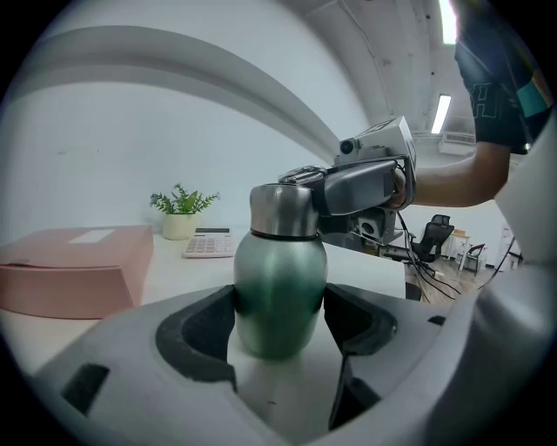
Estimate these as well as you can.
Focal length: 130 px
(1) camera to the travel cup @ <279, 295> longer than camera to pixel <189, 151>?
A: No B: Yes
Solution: A
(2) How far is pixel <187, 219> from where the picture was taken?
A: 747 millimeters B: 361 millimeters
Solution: B
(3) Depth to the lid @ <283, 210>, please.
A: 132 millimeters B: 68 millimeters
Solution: B
